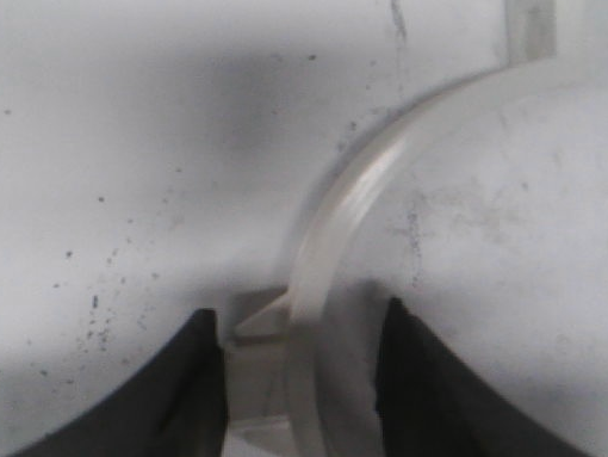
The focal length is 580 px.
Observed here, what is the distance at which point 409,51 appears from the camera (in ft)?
0.411

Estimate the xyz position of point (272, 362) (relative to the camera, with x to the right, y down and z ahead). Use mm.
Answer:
(-7, 28, 124)

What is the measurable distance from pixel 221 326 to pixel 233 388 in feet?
0.046

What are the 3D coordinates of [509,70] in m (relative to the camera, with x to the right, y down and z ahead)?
(0.044, -0.033, 0.124)

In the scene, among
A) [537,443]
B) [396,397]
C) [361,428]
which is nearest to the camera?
[537,443]

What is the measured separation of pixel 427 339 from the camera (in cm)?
11.0

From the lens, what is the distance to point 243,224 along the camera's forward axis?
12.8 cm

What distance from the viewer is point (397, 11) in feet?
0.407

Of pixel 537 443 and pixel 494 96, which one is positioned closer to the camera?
pixel 537 443

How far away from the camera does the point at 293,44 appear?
0.124 meters

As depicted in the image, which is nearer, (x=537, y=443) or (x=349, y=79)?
(x=537, y=443)

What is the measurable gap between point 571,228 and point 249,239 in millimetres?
73

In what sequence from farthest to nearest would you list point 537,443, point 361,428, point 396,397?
1. point 361,428
2. point 396,397
3. point 537,443

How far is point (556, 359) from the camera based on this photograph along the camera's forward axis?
136 millimetres

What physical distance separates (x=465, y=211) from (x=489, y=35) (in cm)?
3.8

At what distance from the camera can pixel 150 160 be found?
125mm

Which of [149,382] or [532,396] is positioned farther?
[532,396]

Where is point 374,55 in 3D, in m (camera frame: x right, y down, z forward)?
(0.015, -0.037, 0.125)

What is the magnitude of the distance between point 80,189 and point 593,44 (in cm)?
11.5

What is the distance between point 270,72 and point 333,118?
0.055ft

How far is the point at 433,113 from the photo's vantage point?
12.4 cm

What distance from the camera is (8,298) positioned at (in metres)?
0.126

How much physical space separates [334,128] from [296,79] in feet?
0.043
